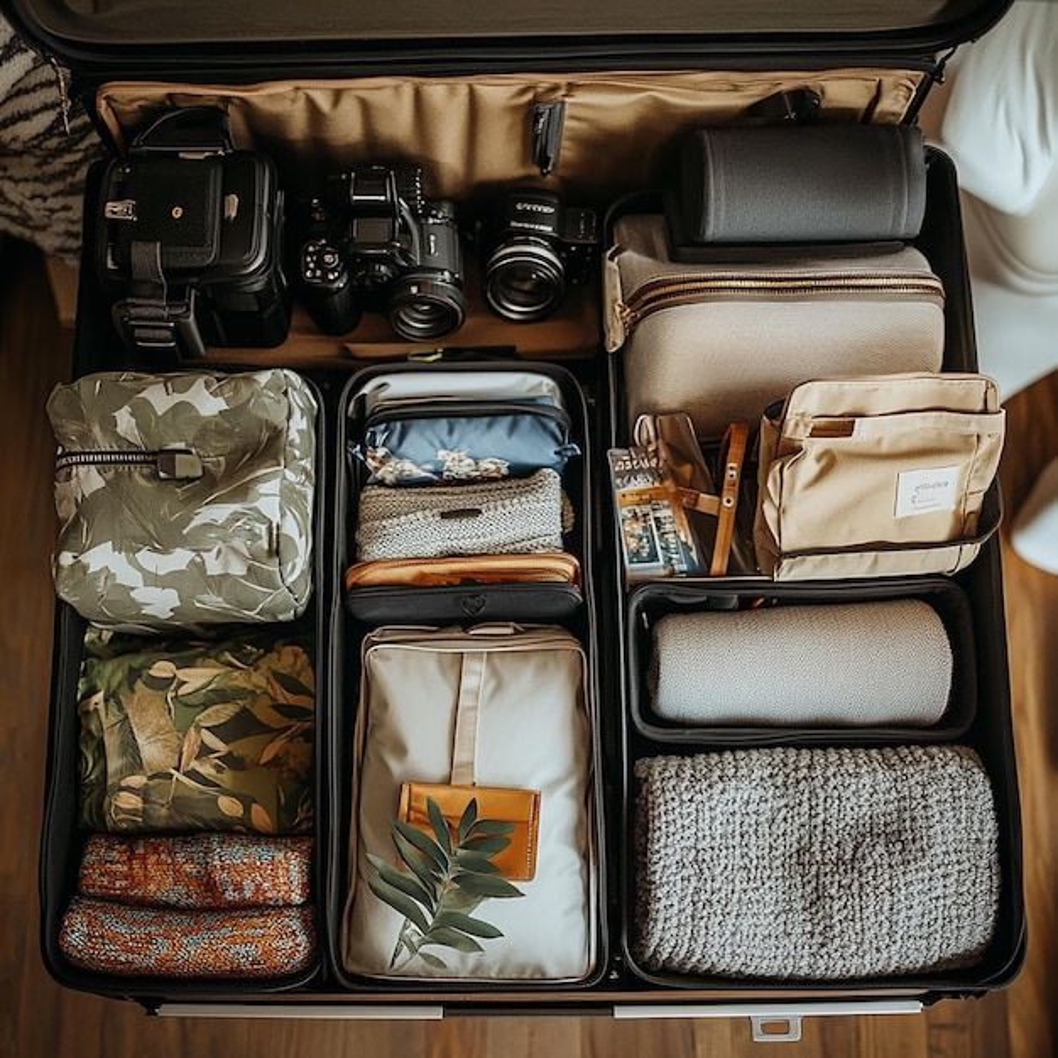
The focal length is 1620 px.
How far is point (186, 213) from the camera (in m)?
1.209
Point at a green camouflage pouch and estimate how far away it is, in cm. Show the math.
Position in the image: (186, 497)
Edges: (61, 521), (315, 474)
Size in the image = √((315 - 61)² + (521 - 474)²) = 258 px
Real size ≈ 19.2 cm
Depth = focal length × real size / size in the image = 1620 × 19.2 / 258 = 120.6 cm
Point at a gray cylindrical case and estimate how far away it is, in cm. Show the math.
Position in the image: (803, 666)
Edges: (651, 670), (952, 663)
Size in the image = √((952 - 651)² + (670 - 663)²) = 301 px
Real size ≈ 22.7 cm
Depth = focal length × real size / size in the image = 1620 × 22.7 / 301 = 122.2 cm
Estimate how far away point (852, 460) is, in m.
1.182
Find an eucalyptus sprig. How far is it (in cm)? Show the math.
Position in the image: (443, 883)
Edges: (409, 960), (474, 800)
Size in the image = √((474 - 409)² + (960 - 800)²) = 173 px
Real size ≈ 12.2 cm
Depth = focal length × real size / size in the image = 1620 × 12.2 / 173 = 114.2 cm
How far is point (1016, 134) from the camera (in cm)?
123.9
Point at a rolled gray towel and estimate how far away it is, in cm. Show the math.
Position in the image: (815, 861)
Edges: (636, 867), (994, 857)
Size in the image = √((994 - 636)² + (867 - 857)²) = 358 px
Real size ≈ 26.3 cm
Depth = focal length × real size / size in the image = 1620 × 26.3 / 358 = 119.0 cm
